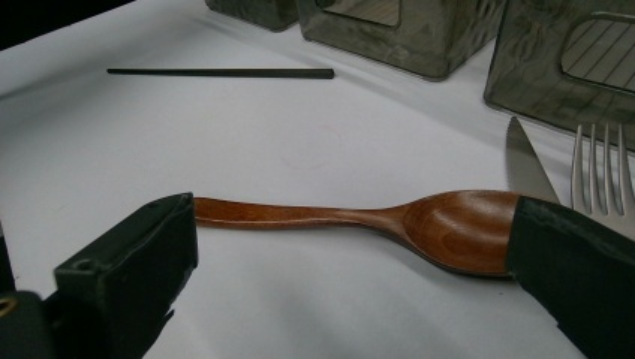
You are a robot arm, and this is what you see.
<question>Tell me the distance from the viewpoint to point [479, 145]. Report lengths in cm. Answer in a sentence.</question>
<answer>Measured from the camera, point [479, 145] is 18.1 cm away.</answer>
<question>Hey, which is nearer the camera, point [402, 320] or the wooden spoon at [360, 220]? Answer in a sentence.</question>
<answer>Looking at point [402, 320] and the wooden spoon at [360, 220], what sits nearer the lens is point [402, 320].</answer>
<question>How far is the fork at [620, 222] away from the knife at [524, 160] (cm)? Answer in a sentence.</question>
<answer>The segment joining the fork at [620, 222] and the knife at [524, 160] has a length of 4.6 cm.</answer>
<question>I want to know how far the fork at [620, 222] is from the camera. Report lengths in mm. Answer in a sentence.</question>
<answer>The depth of the fork at [620, 222] is 135 mm.</answer>
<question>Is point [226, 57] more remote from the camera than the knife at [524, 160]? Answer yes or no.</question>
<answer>yes</answer>
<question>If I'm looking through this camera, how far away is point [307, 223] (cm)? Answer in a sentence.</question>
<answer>Point [307, 223] appears at a camera distance of 16.0 cm.</answer>
